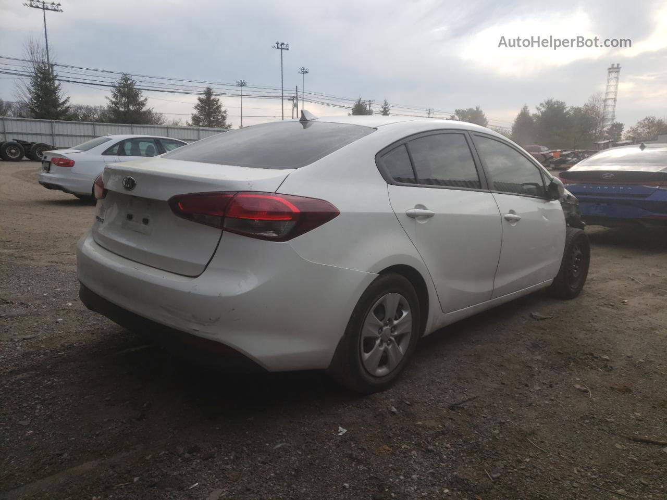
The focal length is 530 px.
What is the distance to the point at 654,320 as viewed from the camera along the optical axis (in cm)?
447

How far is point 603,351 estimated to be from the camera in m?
3.78

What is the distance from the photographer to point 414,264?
3.03m

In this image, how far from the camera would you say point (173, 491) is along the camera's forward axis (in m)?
2.13

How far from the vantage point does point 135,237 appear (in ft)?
9.04

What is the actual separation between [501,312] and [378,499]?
2872mm

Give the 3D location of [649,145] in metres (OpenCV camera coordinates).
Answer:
(4.82, -1.60, 8.12)

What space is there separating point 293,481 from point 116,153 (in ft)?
33.8

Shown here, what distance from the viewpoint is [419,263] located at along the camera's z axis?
121 inches

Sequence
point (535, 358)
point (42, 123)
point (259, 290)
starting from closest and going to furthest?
1. point (259, 290)
2. point (535, 358)
3. point (42, 123)

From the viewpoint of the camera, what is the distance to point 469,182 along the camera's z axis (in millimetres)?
3627

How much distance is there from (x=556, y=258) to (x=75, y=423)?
3.87m

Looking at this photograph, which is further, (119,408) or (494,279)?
(494,279)

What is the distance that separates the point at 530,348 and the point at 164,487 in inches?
106

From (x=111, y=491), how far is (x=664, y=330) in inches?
161

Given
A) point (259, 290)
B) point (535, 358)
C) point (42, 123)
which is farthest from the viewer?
point (42, 123)

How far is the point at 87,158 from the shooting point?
1070 centimetres

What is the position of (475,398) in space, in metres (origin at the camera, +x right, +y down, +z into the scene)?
(0.80, 0.84, 3.01)

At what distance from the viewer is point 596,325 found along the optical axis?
431 cm

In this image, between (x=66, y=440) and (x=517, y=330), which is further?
(x=517, y=330)

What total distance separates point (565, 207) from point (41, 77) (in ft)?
180

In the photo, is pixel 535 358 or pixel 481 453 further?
pixel 535 358

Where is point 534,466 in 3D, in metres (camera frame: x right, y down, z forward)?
(0.90, 0.97, 2.38)
